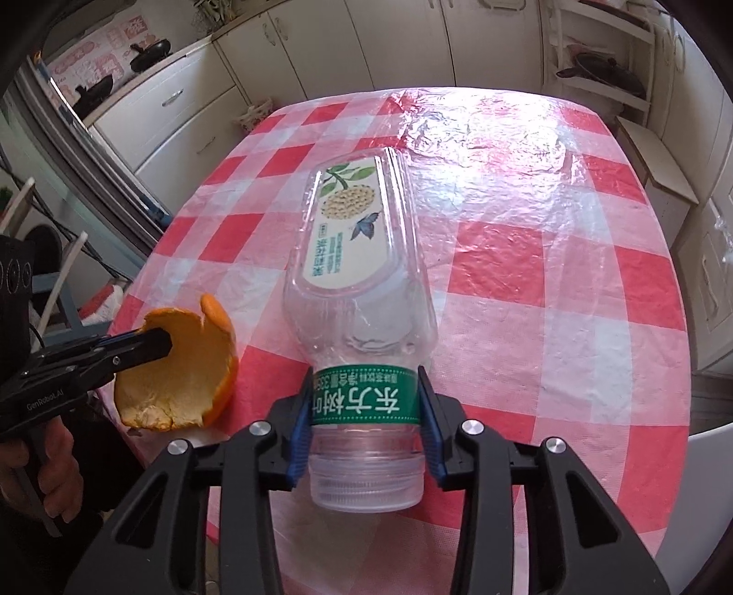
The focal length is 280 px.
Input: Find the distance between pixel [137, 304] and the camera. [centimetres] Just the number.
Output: 22.6
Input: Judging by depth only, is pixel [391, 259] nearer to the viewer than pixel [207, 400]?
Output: yep
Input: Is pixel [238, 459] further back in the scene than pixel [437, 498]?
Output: nope
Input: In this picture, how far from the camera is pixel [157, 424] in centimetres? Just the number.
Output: 12.1
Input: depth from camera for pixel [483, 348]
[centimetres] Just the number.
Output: 12.7
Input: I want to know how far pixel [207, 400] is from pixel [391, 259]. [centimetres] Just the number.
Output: 12.3
